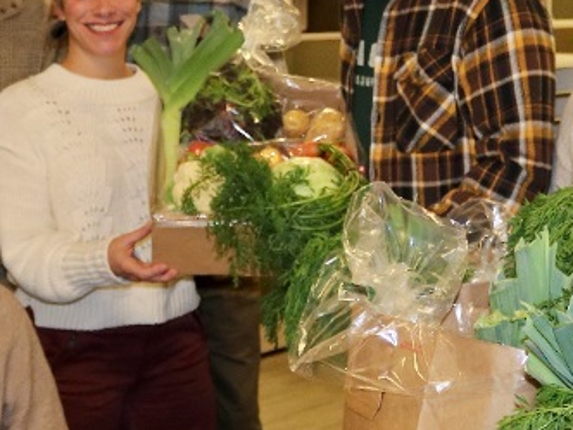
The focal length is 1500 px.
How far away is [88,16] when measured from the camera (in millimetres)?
2760

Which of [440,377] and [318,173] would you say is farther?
[318,173]

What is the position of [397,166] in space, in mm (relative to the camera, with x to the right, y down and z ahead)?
(182, -79, 2452)

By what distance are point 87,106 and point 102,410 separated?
0.56 metres

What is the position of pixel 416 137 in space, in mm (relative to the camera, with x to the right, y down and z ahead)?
(212, -126, 2437)

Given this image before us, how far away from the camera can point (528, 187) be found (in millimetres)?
2309

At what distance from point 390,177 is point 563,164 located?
28 centimetres

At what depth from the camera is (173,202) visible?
2.16 meters

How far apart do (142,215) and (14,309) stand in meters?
0.68

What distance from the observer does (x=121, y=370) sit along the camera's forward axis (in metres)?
2.82

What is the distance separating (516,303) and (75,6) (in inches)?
64.2

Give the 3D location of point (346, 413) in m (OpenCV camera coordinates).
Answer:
(0.06, 0.19, 1.44)

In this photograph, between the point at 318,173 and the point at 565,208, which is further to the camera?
the point at 318,173

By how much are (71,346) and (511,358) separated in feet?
5.47

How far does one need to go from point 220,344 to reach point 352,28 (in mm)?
1075

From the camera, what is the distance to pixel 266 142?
2280 mm

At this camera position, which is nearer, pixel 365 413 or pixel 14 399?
pixel 365 413

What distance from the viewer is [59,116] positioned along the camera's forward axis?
8.98 ft

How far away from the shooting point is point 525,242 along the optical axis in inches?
55.9

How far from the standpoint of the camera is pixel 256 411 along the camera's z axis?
3605 millimetres

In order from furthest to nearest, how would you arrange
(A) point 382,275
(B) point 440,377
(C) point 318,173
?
1. (C) point 318,173
2. (A) point 382,275
3. (B) point 440,377

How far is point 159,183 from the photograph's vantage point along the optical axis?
247 centimetres

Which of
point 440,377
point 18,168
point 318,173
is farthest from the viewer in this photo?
point 18,168
